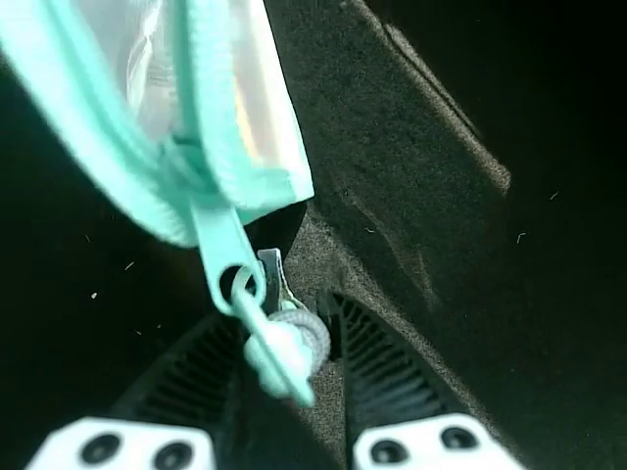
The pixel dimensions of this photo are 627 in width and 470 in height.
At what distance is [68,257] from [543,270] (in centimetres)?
29.3

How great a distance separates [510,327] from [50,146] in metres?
0.30

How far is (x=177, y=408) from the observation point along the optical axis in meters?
0.09

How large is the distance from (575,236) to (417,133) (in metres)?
0.13

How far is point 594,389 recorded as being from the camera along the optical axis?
30.4 cm

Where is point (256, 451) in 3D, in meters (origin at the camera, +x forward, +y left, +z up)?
(0.271, 0.042, -0.132)

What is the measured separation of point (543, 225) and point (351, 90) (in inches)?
6.06

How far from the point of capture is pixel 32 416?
25.1 cm

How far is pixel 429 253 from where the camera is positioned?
0.924 feet

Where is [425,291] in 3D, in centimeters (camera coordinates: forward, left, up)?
(28.2, -6.4, -3.6)

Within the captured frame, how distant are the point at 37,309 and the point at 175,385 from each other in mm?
208

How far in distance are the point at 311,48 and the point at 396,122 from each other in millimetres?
67

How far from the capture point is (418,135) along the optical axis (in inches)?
10.87

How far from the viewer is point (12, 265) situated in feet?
0.81

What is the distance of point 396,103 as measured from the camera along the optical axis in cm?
27.2

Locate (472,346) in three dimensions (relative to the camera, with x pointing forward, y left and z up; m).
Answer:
(0.289, -0.096, -0.072)

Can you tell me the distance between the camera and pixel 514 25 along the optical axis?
0.919 ft

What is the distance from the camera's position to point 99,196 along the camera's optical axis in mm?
253
